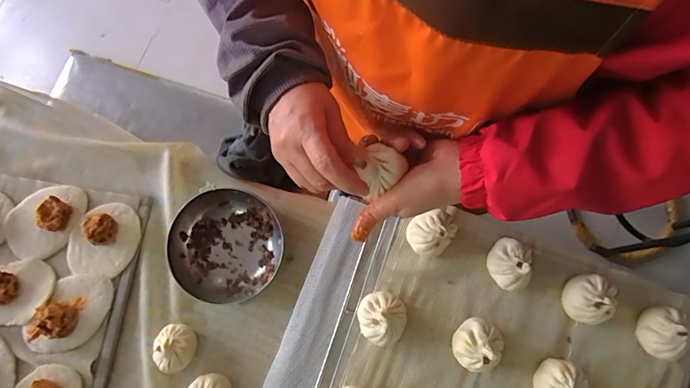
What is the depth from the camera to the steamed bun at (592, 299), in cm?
46.4
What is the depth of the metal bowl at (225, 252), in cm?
53.8
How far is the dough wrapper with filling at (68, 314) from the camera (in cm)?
52.0
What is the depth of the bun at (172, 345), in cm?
52.1
